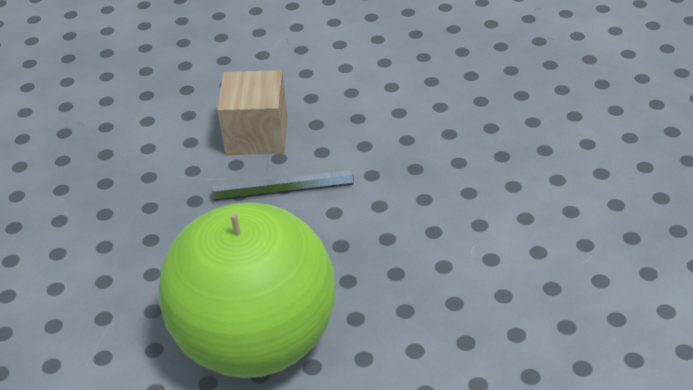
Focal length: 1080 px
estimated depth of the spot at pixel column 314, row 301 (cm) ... 41.7
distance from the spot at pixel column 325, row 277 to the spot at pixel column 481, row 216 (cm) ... 11.2
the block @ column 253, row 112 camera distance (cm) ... 52.8
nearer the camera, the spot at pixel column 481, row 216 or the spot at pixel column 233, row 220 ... spot at pixel column 233, row 220
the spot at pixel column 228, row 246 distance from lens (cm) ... 41.2
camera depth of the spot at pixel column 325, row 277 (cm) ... 42.5
